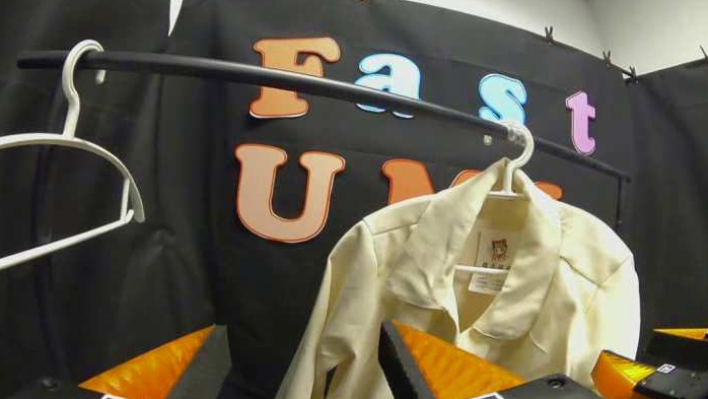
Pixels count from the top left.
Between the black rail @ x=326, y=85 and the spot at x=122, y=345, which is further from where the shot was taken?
spot at x=122, y=345
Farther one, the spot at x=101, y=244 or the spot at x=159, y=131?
spot at x=159, y=131
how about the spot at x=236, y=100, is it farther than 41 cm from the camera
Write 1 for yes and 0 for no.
1
